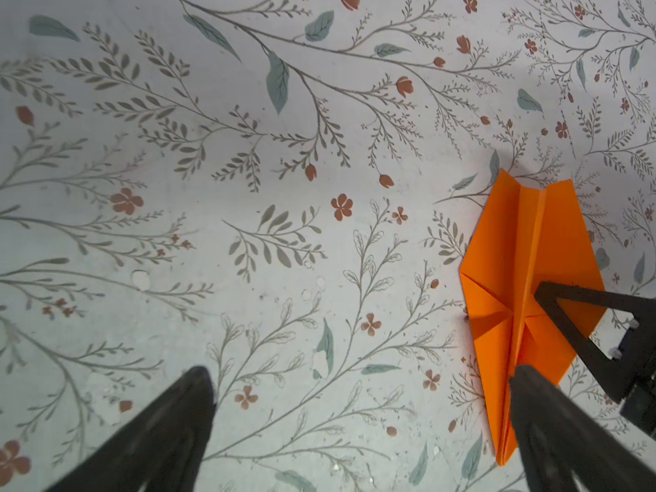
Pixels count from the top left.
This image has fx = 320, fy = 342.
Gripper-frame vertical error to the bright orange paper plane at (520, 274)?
Down by 3.0 in.
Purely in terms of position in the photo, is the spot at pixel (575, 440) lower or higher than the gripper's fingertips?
Lower.
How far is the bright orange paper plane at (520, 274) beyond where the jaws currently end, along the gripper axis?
5.5 in.
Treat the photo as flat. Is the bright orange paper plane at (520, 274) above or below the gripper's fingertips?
Above.
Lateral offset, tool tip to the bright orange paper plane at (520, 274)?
Right by 4.9 in.
